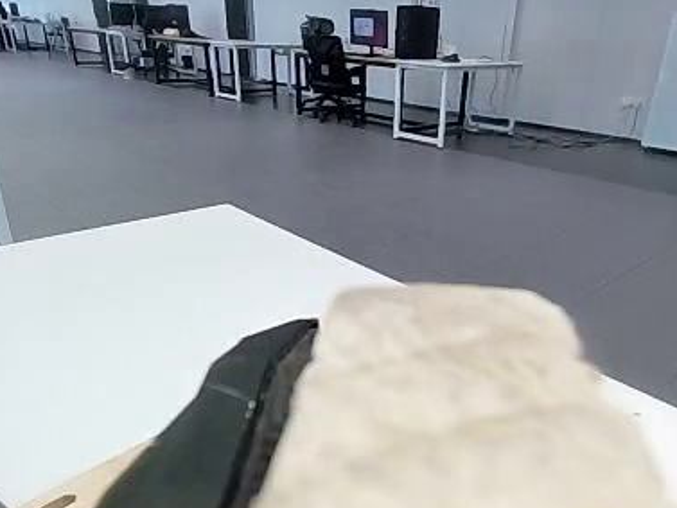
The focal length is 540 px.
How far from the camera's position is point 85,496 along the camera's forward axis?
30.4 cm

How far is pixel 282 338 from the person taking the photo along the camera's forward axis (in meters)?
0.084

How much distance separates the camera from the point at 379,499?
65 millimetres

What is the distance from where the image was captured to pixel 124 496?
6.3 centimetres
